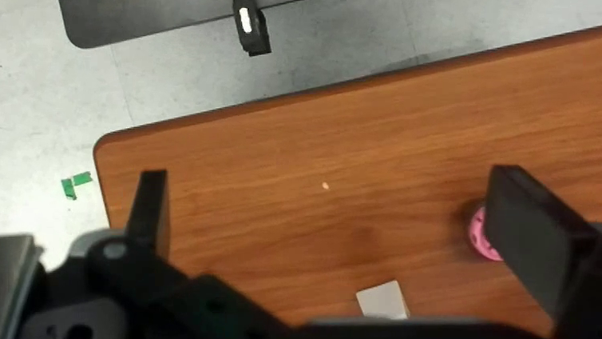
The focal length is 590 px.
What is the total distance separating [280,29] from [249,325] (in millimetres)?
1166

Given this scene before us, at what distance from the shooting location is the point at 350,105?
48.7 centimetres

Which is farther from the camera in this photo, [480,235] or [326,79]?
[326,79]

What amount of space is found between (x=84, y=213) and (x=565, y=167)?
1051mm

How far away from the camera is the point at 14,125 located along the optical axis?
4.063 feet

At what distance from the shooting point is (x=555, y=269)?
0.459 ft

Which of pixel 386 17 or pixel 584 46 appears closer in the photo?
pixel 584 46

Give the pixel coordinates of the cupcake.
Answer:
[480, 235]

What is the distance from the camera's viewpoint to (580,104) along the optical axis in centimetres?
48.0

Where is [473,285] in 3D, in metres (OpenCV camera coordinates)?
(0.139, 0.094, 0.510)

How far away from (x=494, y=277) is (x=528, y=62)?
175 millimetres

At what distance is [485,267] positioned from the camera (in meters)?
0.507

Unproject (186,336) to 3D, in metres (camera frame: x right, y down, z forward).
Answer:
(-0.017, 0.025, 0.087)

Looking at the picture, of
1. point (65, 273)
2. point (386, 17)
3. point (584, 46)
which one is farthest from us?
point (386, 17)

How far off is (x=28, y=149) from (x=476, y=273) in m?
1.062

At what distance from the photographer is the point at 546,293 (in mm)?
143

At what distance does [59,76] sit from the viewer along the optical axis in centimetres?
122.1

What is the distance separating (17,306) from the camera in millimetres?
93
